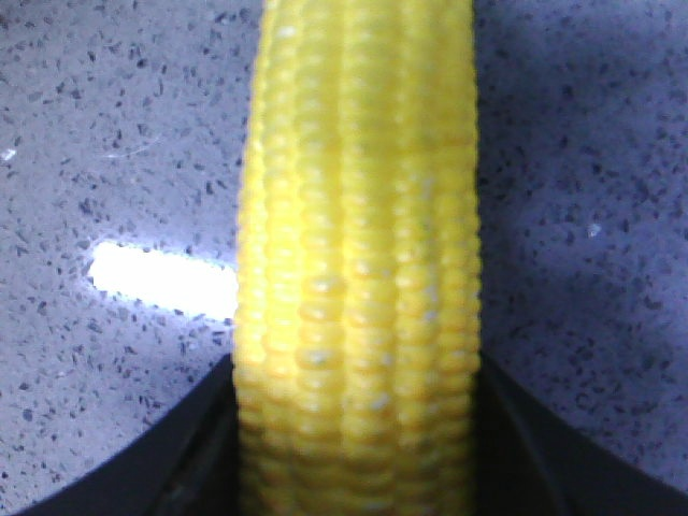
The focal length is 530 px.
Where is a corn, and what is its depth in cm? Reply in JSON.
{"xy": [357, 360], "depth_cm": 8.2}
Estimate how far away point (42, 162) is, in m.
0.137
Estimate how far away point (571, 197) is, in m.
0.128
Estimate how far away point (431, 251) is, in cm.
8.6
